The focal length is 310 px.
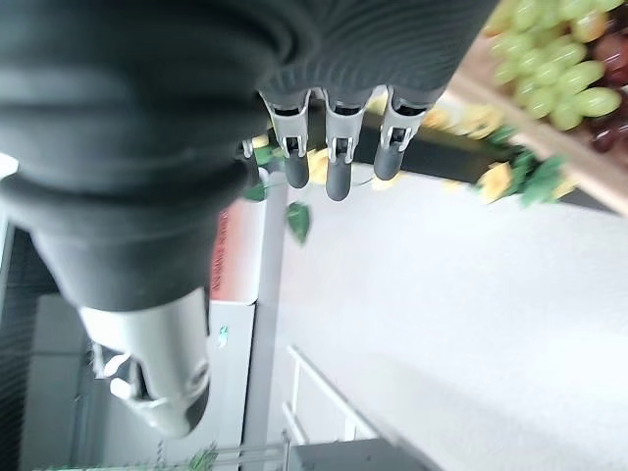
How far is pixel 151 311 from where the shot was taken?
0.08 meters

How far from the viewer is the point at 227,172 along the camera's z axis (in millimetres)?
69

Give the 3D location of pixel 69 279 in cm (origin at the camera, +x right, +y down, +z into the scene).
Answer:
(-5.2, 0.6, 7.0)

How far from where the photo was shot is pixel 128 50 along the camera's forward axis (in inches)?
1.72

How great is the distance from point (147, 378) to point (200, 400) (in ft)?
0.11

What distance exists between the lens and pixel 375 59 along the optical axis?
0.08m

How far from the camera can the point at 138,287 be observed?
0.07 meters

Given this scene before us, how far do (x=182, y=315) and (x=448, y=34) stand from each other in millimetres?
97

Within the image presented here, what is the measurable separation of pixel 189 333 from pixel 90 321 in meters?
0.03

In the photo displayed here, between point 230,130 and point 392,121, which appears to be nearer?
point 230,130

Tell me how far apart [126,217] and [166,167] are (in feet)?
0.04

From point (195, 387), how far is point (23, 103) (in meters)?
0.10

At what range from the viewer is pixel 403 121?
123 mm

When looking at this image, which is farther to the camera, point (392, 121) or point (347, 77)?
point (392, 121)

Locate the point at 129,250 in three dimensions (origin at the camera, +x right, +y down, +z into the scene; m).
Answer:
(-0.035, 0.000, 0.065)

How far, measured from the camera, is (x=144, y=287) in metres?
0.07

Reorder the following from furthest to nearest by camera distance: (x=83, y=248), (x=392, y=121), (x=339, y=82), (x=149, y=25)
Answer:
(x=392, y=121), (x=339, y=82), (x=83, y=248), (x=149, y=25)

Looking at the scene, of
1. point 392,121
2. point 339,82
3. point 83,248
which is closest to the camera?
point 83,248

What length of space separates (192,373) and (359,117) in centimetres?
11.7

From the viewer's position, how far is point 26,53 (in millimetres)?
42

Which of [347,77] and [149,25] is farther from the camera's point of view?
[347,77]

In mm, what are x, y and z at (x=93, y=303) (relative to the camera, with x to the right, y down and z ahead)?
(-49, 13, 74)

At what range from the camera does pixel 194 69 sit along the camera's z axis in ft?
0.16
